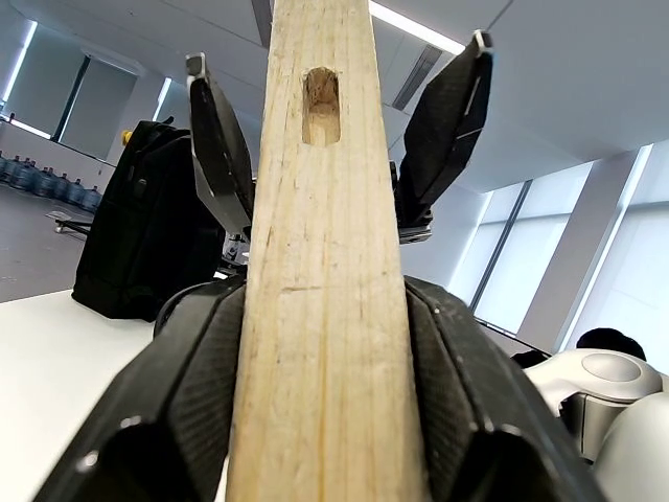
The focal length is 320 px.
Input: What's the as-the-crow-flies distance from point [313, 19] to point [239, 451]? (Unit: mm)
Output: 147
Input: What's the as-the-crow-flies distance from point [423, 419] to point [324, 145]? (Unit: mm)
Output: 84
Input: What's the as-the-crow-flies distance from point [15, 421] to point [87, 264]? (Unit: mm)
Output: 416
